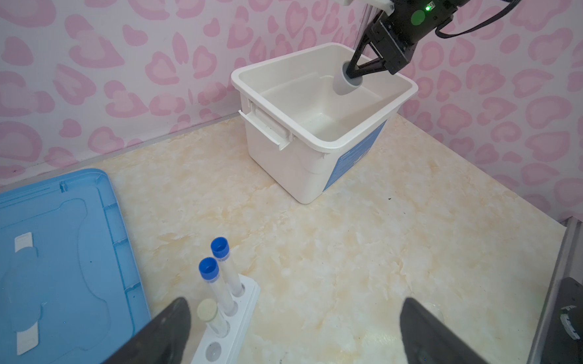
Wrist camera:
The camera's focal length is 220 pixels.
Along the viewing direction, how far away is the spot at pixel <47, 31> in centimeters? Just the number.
33

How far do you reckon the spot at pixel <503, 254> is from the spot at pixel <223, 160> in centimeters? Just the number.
61

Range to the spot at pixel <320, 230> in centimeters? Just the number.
42

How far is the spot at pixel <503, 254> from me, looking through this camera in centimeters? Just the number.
45

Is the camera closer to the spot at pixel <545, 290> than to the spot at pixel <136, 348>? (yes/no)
No

